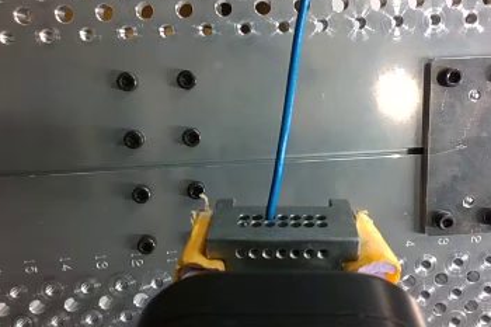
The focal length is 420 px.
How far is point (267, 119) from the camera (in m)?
0.23
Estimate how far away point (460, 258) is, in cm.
25.5
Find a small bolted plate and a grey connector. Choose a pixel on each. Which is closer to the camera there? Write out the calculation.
Small bolted plate: at (472, 146), depth ≈ 23.5 cm
Grey connector: at (285, 236), depth ≈ 11.2 cm
Comparison: 11.2 < 23.5
Closer: grey connector
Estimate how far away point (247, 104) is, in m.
0.23
